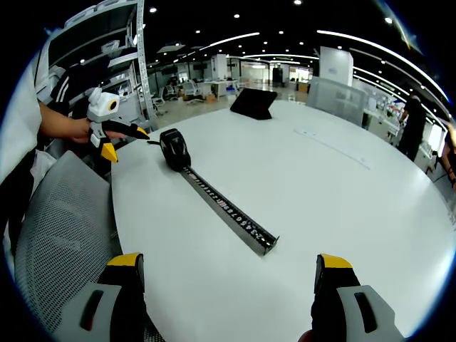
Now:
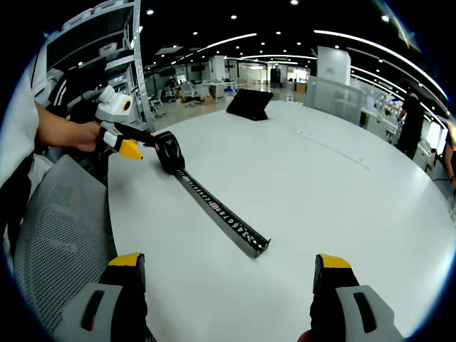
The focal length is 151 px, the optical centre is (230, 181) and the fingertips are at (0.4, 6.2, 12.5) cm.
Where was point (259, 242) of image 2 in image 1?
[267, 240]
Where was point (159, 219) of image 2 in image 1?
[166, 216]
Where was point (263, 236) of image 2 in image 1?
[271, 234]
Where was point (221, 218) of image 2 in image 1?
[229, 216]
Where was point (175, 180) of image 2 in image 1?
[181, 178]
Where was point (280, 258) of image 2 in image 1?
[287, 256]
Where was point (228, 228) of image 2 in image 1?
[236, 225]
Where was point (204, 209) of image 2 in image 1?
[211, 207]
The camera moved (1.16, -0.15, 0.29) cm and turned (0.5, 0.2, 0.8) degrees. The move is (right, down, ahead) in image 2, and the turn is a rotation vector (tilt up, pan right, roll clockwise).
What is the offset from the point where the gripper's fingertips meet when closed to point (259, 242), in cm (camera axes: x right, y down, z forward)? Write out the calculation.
Match in image 1: (267, 240)
Lens distortion: small
Corrected for the turn = (267, 240) rotated by (-0.5, -0.2, -0.8) degrees = (267, 241)
Parallax in x = 267 - 259 = 8 px, too small to triangulate
Depth by eye: about 17.6 cm
Right of the camera: about 3.6 cm
Down from the camera: about 7.7 cm
Offset = (right, down, depth) - fingertips = (3.6, 7.7, 17.6) - (0.4, 6.2, 12.5) = (3.2, 1.5, 5.1) cm
Would the fingertips close on that exact spot? no
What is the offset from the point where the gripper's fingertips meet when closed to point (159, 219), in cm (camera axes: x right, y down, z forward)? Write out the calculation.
Match in image 1: (166, 216)
Lens distortion: small
Corrected for the turn = (166, 216) rotated by (-0.5, -0.2, -0.8) degrees = (166, 218)
Parallax in x = 166 - 159 = 7 px, too small to triangulate
Depth by eye: about 22.6 cm
Right of the camera: about -11.7 cm
Down from the camera: about 6.3 cm
Offset = (right, down, depth) - fingertips = (-11.7, 6.3, 22.6) - (0.4, 6.2, 12.5) = (-12.1, 0.1, 10.1) cm
Would the fingertips close on that exact spot? no
